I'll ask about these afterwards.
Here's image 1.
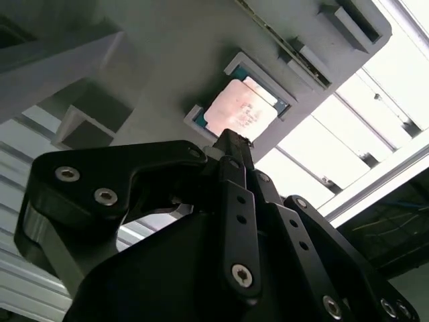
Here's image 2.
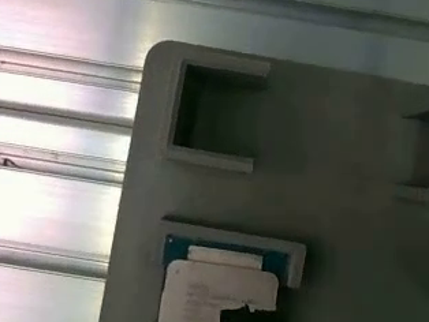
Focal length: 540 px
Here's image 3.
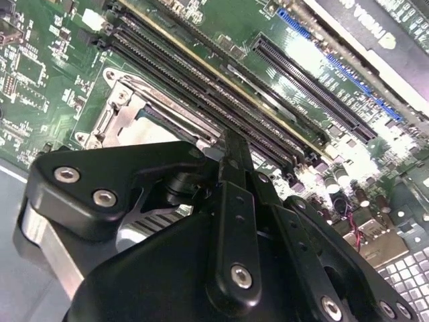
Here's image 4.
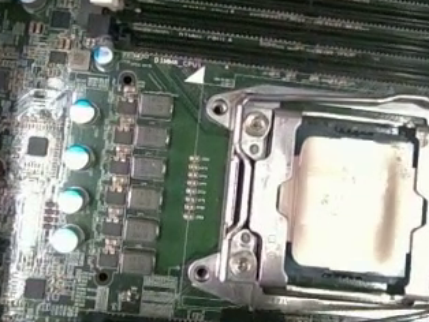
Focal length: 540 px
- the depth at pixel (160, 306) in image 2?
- 20.7 centimetres
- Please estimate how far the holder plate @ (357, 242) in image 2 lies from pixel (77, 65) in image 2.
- 13.7 centimetres
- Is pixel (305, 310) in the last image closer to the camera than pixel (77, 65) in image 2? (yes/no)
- Yes
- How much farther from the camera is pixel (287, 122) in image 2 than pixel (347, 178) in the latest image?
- 3.8 centimetres
